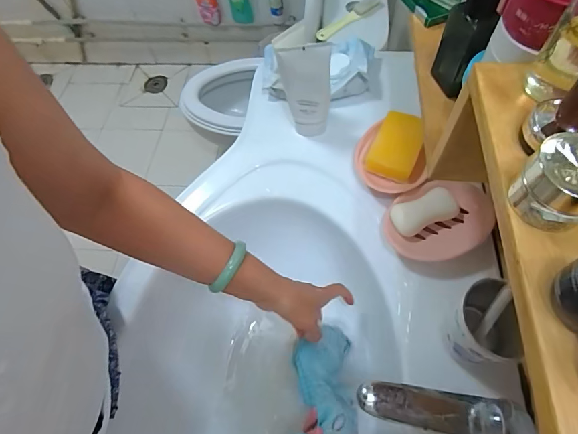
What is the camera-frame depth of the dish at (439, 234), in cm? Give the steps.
Opposite edges: (382, 221), (494, 221)
Actual span across the view ≈ 15.5 cm
Span in pixels = 494 - 382 = 112 px
Focal length ≈ 380 px
Depth = focal length * actual span / span in pixels = 380 * 15.5 / 112 = 52.6 cm
